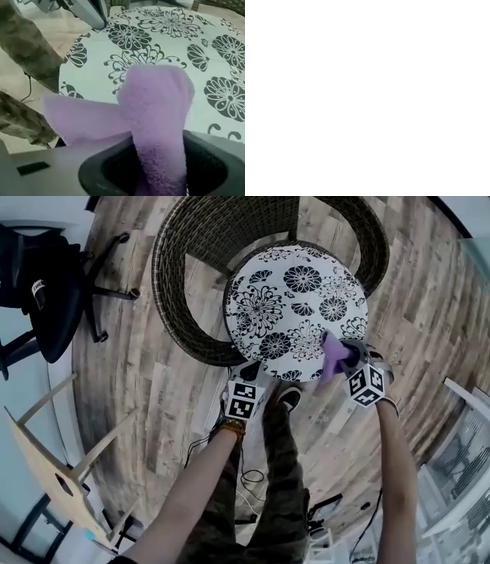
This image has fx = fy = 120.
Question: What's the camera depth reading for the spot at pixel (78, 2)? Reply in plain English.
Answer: From the lens, the spot at pixel (78, 2) is about 18.6cm away.

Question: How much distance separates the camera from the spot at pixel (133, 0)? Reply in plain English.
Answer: From where the picture was taken, the spot at pixel (133, 0) is about 96.0cm away.

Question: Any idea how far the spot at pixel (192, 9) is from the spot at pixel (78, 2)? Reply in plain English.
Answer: The real-world distance between the spot at pixel (192, 9) and the spot at pixel (78, 2) is approximately 32.6cm.

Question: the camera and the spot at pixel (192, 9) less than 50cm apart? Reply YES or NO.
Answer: YES

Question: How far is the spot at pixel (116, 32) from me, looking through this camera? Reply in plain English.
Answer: The spot at pixel (116, 32) lies at roughly 22.2cm from the camera.

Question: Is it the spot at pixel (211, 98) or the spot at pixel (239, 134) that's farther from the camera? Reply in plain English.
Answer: In this photo, of the spot at pixel (211, 98) and the spot at pixel (239, 134), the more distant one is the spot at pixel (211, 98).

